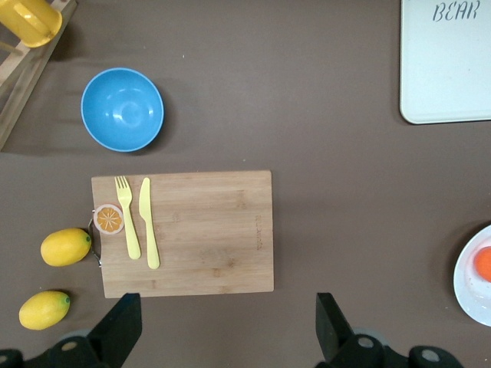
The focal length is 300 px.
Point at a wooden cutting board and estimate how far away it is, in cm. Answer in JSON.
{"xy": [213, 216], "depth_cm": 55.7}
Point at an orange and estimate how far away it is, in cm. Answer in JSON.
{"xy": [108, 215], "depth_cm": 54.8}
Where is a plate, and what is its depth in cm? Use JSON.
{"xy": [471, 287], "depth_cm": 58.9}
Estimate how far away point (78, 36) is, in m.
0.519
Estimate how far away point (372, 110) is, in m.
0.551
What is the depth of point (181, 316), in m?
0.596
